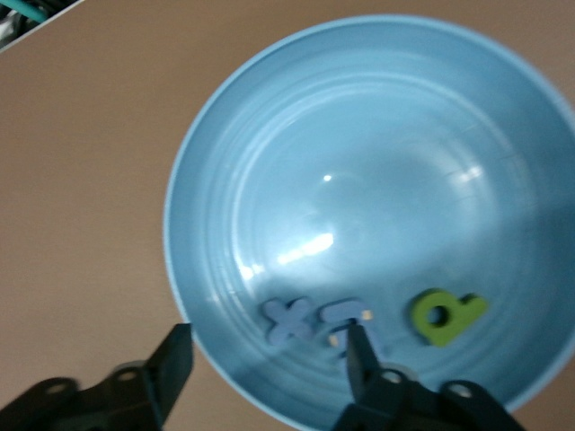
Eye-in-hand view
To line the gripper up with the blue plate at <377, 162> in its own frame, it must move 0.090 meters up.
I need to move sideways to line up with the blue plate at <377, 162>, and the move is 0.056 meters right.
